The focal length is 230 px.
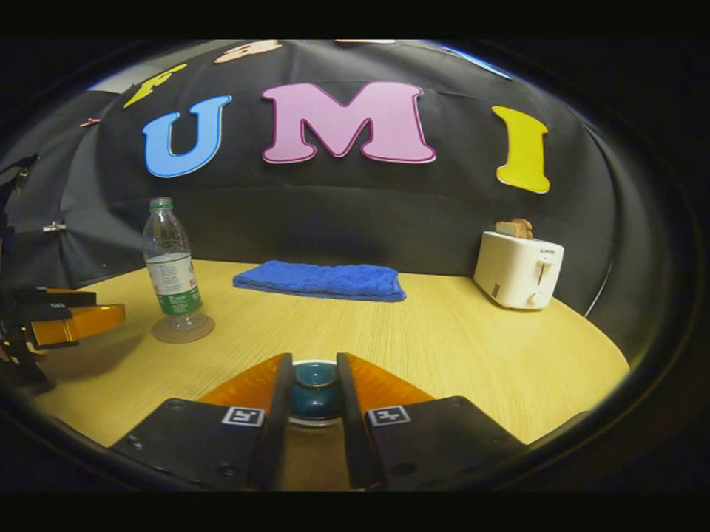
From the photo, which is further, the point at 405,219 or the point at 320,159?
the point at 405,219

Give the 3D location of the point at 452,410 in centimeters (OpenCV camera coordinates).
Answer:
(4.3, 6.1, 6.2)

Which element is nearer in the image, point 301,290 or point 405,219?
point 301,290

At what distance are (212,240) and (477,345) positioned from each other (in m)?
0.685

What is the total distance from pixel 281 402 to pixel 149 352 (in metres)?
0.247

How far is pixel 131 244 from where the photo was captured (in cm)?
41.0

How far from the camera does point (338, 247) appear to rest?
0.545 m

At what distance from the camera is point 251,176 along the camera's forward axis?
0.453 meters

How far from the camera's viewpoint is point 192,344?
0.209 meters

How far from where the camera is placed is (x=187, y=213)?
49.7cm

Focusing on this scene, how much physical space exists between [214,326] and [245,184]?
391 millimetres

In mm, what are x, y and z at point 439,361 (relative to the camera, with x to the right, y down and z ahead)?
(109, 125, 232)

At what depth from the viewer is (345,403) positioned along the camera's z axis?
0.080m

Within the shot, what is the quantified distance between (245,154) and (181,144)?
0.777ft

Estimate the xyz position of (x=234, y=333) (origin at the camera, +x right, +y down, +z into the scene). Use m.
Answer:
(-0.158, 0.102, 0.255)

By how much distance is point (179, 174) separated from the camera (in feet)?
1.395

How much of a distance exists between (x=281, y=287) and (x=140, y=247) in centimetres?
52.8

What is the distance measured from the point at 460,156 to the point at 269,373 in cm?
56.3

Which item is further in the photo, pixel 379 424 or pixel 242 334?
pixel 242 334

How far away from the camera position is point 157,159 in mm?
379

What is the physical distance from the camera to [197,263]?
55.6cm

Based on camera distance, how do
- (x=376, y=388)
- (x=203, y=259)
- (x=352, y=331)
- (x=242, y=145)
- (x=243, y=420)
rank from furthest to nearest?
(x=203, y=259), (x=242, y=145), (x=352, y=331), (x=376, y=388), (x=243, y=420)

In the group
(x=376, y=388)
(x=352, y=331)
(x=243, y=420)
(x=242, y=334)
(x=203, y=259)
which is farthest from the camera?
(x=203, y=259)
